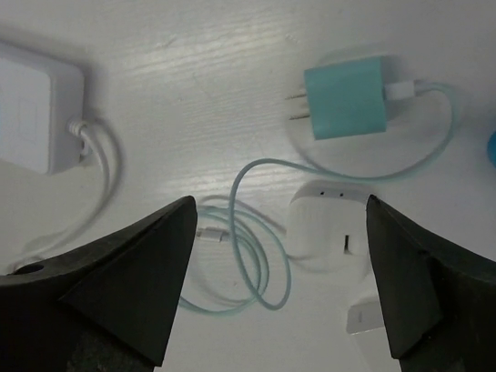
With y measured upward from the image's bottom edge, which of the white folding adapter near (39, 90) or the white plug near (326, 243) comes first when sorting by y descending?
the white folding adapter
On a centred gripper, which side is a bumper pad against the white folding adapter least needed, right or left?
right
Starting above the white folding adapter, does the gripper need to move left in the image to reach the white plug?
no
